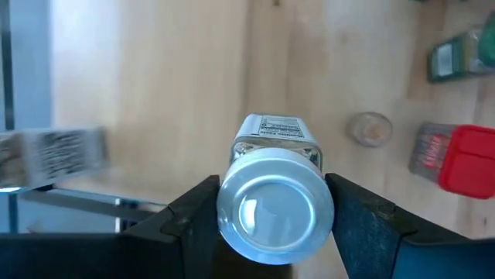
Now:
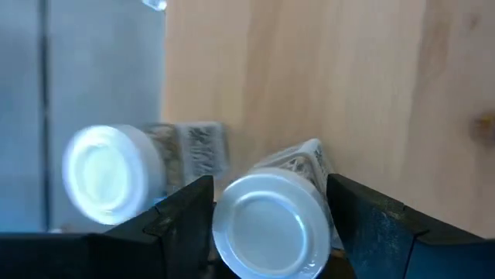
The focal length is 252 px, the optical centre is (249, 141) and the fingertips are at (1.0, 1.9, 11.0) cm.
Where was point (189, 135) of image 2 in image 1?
[39, 139]
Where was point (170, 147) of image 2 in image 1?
[9, 150]
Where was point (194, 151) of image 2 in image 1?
[46, 152]
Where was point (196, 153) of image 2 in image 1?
[49, 154]
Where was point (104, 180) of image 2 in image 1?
out of view
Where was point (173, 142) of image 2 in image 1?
[14, 146]
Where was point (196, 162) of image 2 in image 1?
[48, 161]
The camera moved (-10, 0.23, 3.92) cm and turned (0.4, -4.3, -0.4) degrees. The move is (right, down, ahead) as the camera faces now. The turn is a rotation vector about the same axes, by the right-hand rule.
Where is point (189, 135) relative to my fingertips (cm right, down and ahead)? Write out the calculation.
Match in image 1: (39, 139)
Lens distortion: small
Corrected for the turn = (39, 139) rotated by (-0.4, 4.3, 0.4) degrees = (69, 140)
Disparity in x = 69 - 189 = -120 px
Pixels from centre = 69 - 249 = -180 px
Depth = (focal length · move right - pixels from centre · move ahead) / disparity = (252 · (-10) - (-180) · 3.92) / (-120) = (-2520 - (-705.6)) / (-120) = -1814.4 / (-120) = 15.1 cm
Right of the camera = (x - centre x) · depth / focal length = (189 - 249) · 15.1 / 252 = -3.6 cm
Down from the camera = (y - centre y) · depth / focal length = (135 - 141) · 15.1 / 252 = -0.4 cm
From the fingertips = (right, down, depth) - fingertips = (-3.6, -0.4, 15.1) - (1.0, 1.9, 11.0) = (-4.6, -2.3, 4.1) cm
Would the fingertips close on that exact spot? no
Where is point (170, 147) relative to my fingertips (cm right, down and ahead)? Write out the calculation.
Match in image 1: (9, 150)
Lens distortion: small
Corrected for the turn = (9, 150) rotated by (-0.4, 4.3, 0.4) degrees = (43, 150)
Disparity in x = 43 - 170 = -127 px
Pixels from centre = 43 - 249 = -206 px
Depth = (focal length · move right - pixels from centre · move ahead) / disparity = (252 · (-10) - (-206) · 3.92) / (-127) = (-2520 - (-807.52)) / (-127) = -1712.48 / (-127) = 13.5 cm
Right of the camera = (x - centre x) · depth / focal length = (170 - 249) · 13.5 / 252 = -4.2 cm
Down from the camera = (y - centre y) · depth / focal length = (147 - 141) · 13.5 / 252 = 0.3 cm
From the fingertips = (right, down, depth) - fingertips = (-4.2, 0.3, 13.5) - (1.0, 1.9, 11.0) = (-5.2, -1.6, 2.5) cm
Would the fingertips close on that exact spot? no
